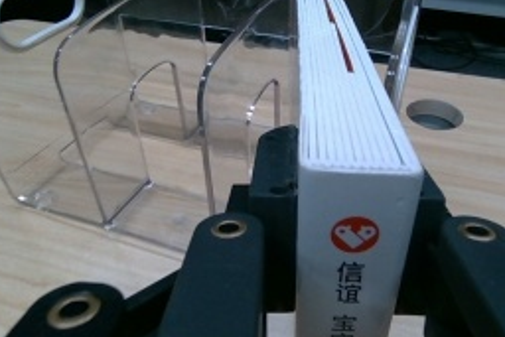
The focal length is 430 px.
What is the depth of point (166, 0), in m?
0.286
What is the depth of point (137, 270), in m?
0.253
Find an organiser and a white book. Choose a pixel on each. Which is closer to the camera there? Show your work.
Organiser: at (123, 85), depth ≈ 25.9 cm
White book: at (360, 162), depth ≈ 6.7 cm
Depths: 6.7 < 25.9
Closer to the camera: white book
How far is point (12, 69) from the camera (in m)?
0.270
